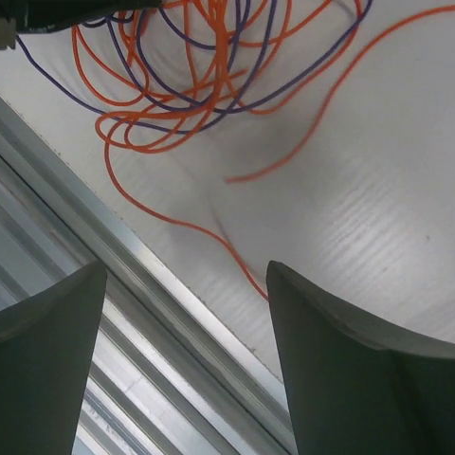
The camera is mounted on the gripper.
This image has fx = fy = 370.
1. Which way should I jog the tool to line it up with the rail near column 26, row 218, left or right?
left
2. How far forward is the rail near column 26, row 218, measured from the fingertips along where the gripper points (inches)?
2
